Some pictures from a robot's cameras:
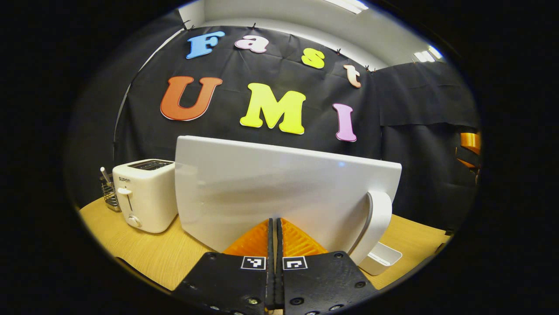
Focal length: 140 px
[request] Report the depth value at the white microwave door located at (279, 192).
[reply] ~14.7 cm
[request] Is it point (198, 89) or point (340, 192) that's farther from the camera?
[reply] point (198, 89)
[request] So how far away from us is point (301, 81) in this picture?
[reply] ~75.8 cm
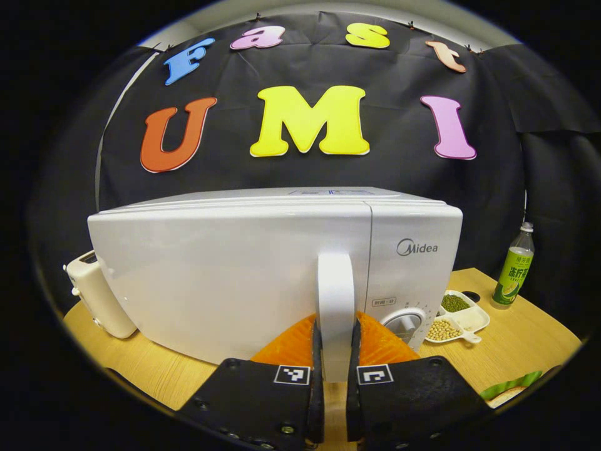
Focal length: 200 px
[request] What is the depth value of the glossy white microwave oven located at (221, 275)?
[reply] ~14.6 cm
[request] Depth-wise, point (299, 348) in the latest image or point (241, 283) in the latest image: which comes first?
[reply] point (299, 348) in the latest image
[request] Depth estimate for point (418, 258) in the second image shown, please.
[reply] ~12.5 cm
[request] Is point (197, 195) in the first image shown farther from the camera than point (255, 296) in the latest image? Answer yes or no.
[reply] yes
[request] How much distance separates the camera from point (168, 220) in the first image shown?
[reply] ~22.9 cm
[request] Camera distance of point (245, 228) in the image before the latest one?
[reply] ~16.3 cm
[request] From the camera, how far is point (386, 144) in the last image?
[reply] ~51.3 cm
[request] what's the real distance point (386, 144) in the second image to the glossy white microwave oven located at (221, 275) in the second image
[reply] ~57.9 cm
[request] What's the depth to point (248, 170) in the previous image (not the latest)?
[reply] ~15.5 cm
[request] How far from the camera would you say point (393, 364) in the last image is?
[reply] ~6.0 cm
